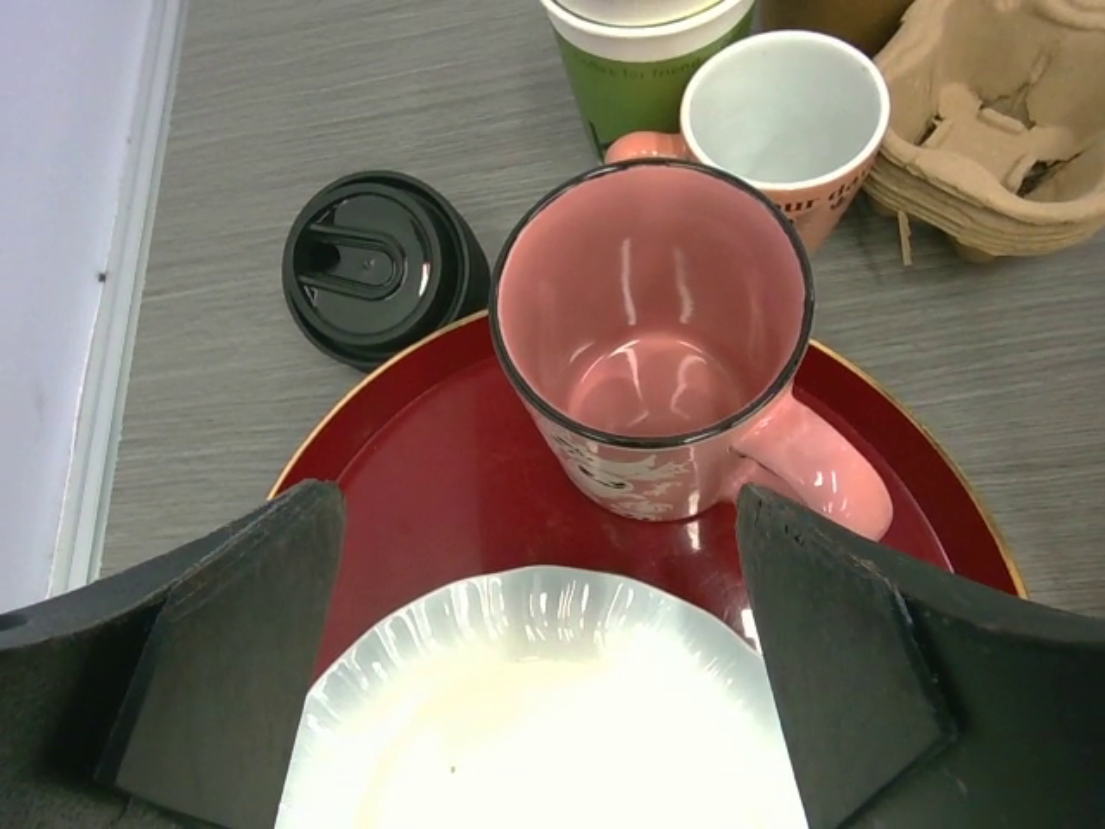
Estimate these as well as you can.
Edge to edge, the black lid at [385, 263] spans 83 millimeters.
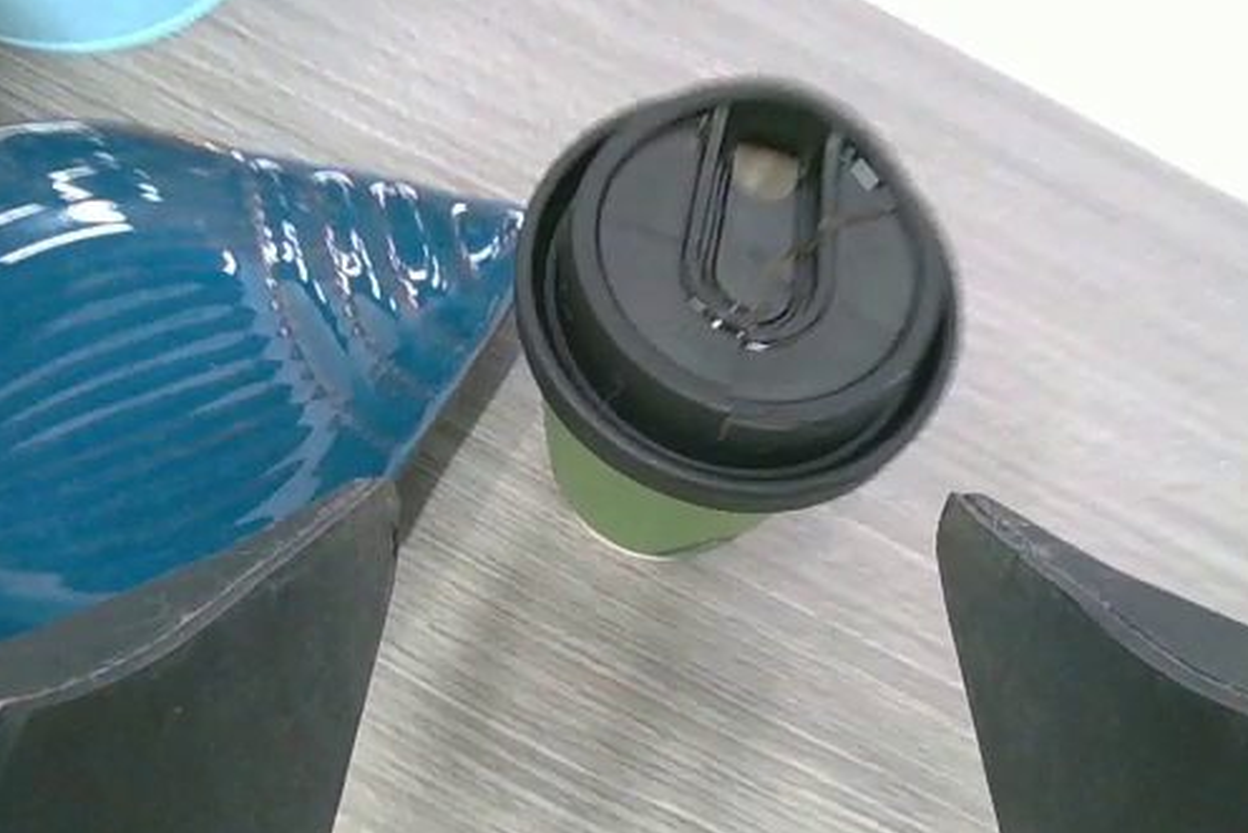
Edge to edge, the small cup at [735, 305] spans 82 millimeters.
